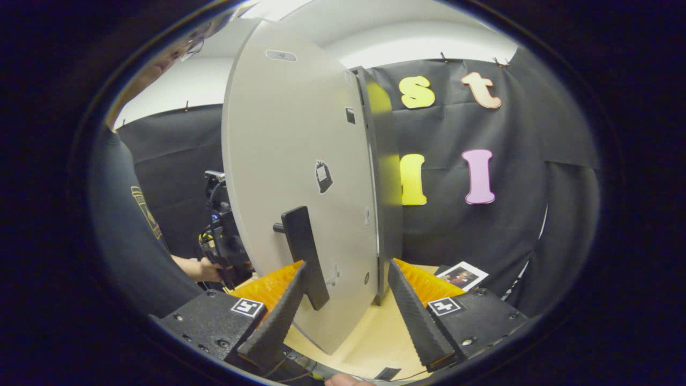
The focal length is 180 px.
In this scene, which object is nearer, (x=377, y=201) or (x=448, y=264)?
(x=377, y=201)

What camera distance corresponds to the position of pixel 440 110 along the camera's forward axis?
2.129 ft

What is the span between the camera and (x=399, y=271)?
0.388ft

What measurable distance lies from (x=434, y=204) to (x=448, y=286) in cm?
76.0

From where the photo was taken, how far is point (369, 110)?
37.6 centimetres

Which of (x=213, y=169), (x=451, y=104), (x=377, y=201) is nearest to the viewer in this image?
(x=377, y=201)

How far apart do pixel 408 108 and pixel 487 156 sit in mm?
481

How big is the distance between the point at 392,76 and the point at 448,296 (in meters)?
1.076

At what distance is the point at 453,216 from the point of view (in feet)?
2.325

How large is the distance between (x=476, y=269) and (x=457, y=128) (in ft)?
2.314

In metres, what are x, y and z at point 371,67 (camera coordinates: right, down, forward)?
(0.163, -0.908, 0.767)

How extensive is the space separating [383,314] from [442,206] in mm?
600

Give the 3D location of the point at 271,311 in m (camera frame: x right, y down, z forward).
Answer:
(-0.041, 0.072, 0.070)

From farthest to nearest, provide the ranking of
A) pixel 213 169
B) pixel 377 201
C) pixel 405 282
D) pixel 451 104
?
pixel 213 169
pixel 451 104
pixel 377 201
pixel 405 282

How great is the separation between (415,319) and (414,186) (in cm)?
79.8

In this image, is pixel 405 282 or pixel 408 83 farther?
pixel 408 83

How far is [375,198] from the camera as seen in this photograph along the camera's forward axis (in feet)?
1.393

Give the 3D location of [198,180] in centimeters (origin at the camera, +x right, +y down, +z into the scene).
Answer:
(-91.4, -11.6, 77.9)

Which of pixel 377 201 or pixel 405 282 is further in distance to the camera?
pixel 377 201

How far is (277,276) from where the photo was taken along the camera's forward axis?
114 millimetres

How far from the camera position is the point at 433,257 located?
2.546ft

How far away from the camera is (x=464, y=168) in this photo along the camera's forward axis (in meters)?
0.651

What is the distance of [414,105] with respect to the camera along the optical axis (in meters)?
0.705
